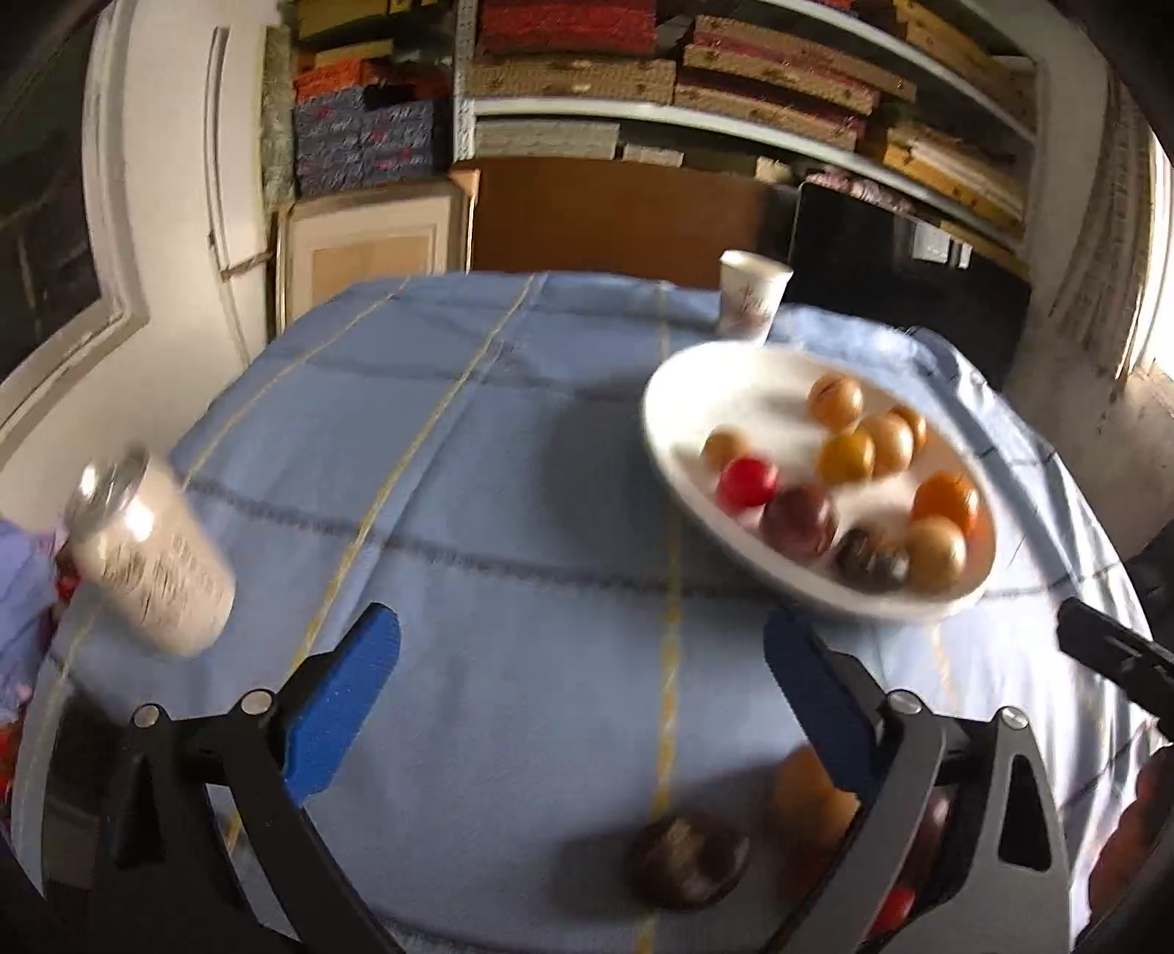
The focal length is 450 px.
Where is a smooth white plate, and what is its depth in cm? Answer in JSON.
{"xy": [752, 389], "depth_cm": 32.6}
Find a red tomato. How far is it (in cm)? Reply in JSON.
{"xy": [748, 485], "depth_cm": 21.7}
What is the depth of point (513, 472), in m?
0.257
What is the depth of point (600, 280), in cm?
51.2
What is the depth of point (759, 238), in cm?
103.4
